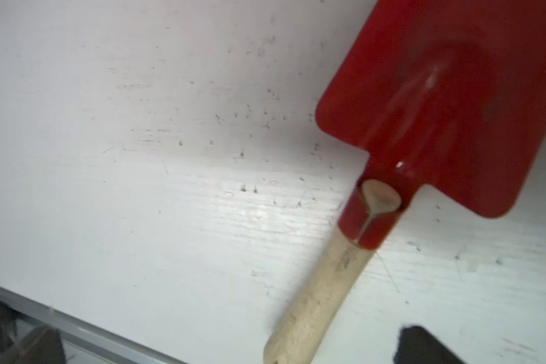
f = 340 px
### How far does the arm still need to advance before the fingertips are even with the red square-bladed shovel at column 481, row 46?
About 4.8 cm, forward only.

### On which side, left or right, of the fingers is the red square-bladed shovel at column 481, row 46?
Right!

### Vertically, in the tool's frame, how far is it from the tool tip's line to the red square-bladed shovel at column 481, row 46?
Looks like 6.6 cm up.

